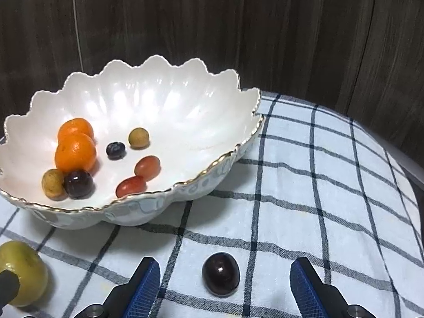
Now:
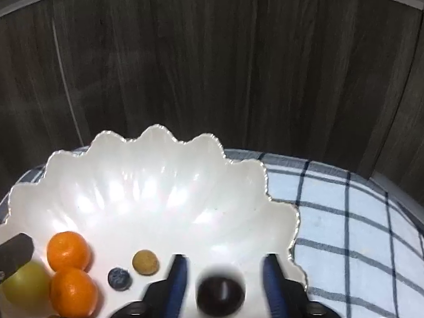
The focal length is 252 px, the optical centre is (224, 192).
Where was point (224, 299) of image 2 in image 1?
moved
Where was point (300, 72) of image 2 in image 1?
[280, 41]
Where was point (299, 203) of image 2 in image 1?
[271, 114]
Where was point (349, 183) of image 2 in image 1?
[315, 111]
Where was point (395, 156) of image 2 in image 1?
[363, 103]
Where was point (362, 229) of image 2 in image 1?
[326, 136]
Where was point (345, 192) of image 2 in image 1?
[311, 115]
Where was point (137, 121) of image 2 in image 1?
hidden
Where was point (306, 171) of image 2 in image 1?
[277, 101]
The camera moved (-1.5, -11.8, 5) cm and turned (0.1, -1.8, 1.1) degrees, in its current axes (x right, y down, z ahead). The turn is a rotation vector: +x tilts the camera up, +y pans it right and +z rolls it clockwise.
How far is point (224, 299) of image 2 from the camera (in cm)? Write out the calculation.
Match in image 1: it moved, so can't triangulate
Estimated depth ≈ 17.7 cm
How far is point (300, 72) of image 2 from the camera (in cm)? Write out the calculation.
Match in image 1: (280, 41)
Lens distortion: too large to triangulate
Estimated depth ≈ 46.9 cm
